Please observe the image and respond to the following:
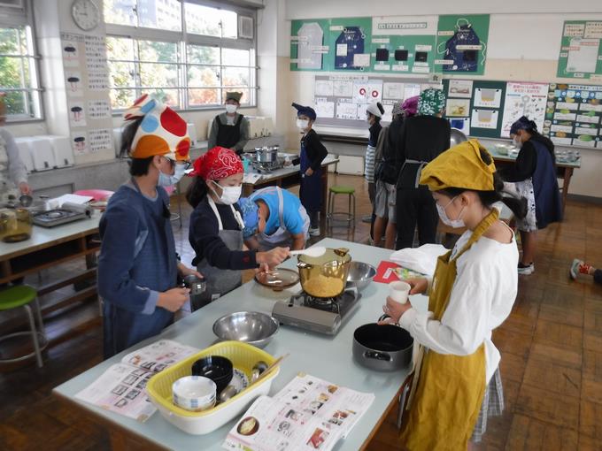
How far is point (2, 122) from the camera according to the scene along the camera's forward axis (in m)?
3.52

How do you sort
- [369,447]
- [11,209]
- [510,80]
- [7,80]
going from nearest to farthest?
[369,447], [11,209], [7,80], [510,80]

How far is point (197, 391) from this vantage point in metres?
1.27

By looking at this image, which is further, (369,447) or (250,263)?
(369,447)

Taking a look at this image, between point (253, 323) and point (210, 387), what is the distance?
509 millimetres

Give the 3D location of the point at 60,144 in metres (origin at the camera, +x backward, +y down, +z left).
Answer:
(-5.02, -0.85, 2.53)

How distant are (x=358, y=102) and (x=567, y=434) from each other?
6815mm

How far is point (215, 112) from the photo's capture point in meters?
7.71

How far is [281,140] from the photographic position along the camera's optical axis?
29.1 ft

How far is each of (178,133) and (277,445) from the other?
1.04m

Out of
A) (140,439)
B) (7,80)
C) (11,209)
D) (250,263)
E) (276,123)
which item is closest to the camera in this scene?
(140,439)

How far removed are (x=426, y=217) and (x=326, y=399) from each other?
2.66 m

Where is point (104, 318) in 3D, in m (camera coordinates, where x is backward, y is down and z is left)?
(-1.76, 0.34, 0.72)

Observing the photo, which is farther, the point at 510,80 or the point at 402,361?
the point at 510,80

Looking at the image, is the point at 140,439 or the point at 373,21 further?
the point at 373,21

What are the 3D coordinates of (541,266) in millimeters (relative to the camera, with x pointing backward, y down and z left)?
(-4648, 401, -2341)

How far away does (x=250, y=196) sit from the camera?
2.69 m

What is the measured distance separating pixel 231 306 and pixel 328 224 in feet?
12.7

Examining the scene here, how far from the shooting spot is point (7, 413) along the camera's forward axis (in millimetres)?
2422

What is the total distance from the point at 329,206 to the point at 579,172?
392cm

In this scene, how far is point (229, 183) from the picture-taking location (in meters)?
2.08

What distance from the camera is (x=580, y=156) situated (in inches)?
264

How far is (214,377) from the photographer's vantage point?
4.44 ft
